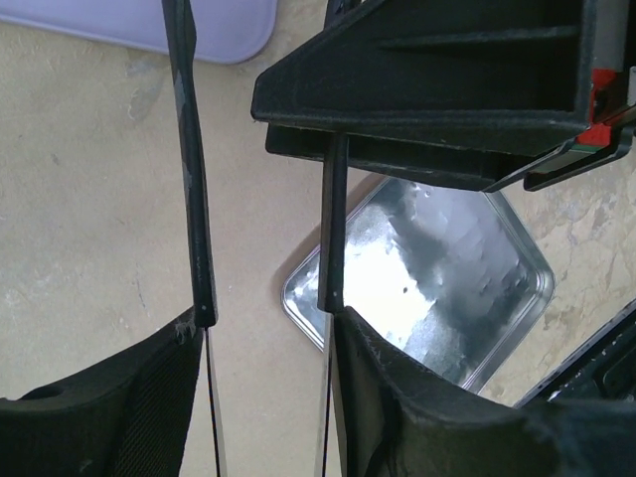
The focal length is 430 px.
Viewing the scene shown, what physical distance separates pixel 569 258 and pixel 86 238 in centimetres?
39.8

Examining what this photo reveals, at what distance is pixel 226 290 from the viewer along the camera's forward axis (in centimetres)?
29.4

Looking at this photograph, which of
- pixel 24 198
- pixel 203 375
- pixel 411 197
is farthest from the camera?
pixel 411 197

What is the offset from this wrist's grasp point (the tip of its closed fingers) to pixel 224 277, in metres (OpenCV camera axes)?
(-0.050, 0.001, 0.146)

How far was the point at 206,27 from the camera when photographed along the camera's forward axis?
27.1 centimetres

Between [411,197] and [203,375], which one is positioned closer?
[203,375]

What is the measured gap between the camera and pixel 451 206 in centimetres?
34.2

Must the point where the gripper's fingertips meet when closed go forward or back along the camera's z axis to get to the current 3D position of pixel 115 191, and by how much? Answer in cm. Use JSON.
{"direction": "forward", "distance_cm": 11.8}

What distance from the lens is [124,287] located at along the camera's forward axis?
27.2 centimetres

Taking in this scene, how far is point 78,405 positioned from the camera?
0.06 metres

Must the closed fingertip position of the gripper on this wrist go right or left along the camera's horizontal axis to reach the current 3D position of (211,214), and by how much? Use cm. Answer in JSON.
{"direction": "left", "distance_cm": 5.8}

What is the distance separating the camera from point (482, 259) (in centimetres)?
35.8

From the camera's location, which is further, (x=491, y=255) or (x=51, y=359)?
(x=491, y=255)

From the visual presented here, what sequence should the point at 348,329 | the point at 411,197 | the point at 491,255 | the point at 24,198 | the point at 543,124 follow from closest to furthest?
the point at 543,124 < the point at 348,329 < the point at 24,198 < the point at 411,197 < the point at 491,255

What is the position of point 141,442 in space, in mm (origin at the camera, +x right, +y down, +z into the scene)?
(-33, 39, 79)

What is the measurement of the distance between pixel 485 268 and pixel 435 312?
0.187 ft

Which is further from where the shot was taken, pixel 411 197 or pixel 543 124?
pixel 411 197

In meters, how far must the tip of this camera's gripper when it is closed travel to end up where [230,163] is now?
0.17

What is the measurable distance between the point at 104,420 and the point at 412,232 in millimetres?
292

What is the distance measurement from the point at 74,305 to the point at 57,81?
138mm

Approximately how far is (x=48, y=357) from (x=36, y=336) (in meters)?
0.01

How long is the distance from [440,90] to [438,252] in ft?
0.80

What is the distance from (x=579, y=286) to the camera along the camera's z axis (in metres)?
0.40

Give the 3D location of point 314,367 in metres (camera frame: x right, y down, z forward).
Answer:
(-0.003, 0.097, 0.322)

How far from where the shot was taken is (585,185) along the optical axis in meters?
0.39

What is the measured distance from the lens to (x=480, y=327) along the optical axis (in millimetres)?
364

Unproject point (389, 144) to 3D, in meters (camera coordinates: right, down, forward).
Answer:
(0.024, -0.031, 0.144)
